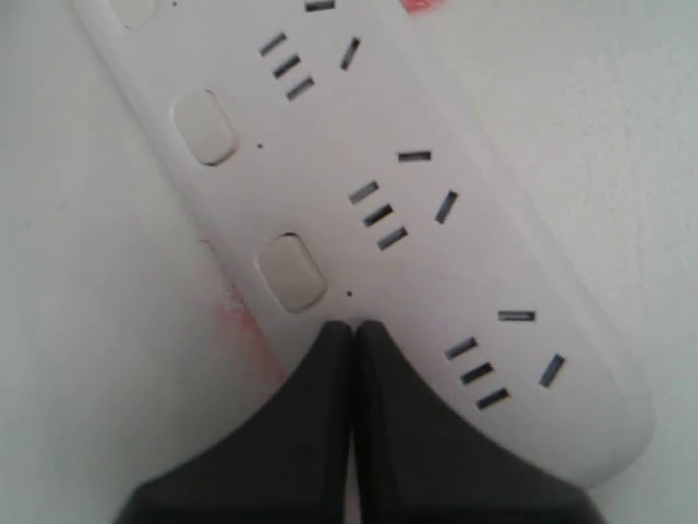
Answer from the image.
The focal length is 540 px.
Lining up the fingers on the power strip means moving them 0.024 m to the right and 0.025 m up.
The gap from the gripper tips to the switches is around 0.033 m.
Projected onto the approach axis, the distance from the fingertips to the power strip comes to 0.012 m.
